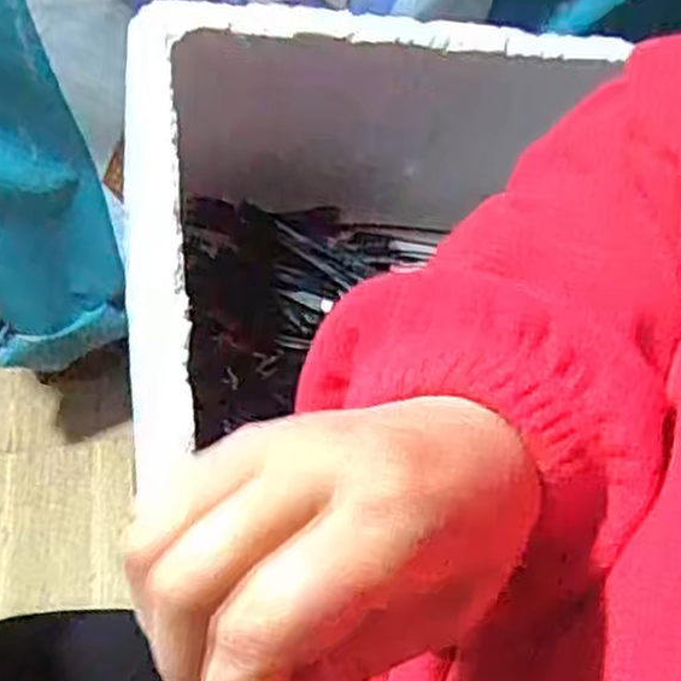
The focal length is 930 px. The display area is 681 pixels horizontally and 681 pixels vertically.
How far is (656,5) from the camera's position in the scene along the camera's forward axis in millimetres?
746

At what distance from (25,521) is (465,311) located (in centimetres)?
78.3

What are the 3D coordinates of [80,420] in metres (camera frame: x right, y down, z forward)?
(-0.306, 0.096, 1.082)

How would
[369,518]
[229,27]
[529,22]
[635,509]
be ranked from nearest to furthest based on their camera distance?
[369,518] → [635,509] → [229,27] → [529,22]

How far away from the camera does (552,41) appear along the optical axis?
0.636 m

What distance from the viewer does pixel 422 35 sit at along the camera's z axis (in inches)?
24.21

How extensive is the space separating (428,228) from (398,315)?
49.9cm

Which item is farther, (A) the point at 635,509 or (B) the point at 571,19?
(B) the point at 571,19

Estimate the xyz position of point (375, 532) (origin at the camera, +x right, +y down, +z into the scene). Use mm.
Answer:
(8, 43, 203)

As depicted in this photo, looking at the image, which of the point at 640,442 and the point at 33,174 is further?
the point at 33,174

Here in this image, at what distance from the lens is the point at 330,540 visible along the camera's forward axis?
0.663 feet

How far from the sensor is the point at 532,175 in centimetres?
37.8

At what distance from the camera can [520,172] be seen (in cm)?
38.4

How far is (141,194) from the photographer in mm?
608

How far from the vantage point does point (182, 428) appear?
493 millimetres

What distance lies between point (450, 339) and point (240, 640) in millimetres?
123

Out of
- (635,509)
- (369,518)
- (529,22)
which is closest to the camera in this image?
(369,518)

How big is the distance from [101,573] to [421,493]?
30.24 inches

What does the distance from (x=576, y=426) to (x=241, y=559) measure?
0.379 ft

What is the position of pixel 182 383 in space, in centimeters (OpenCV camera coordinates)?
(-8.5, 2.5, 50.1)

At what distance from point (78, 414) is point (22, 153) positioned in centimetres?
40.6

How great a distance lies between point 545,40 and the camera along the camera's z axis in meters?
0.635
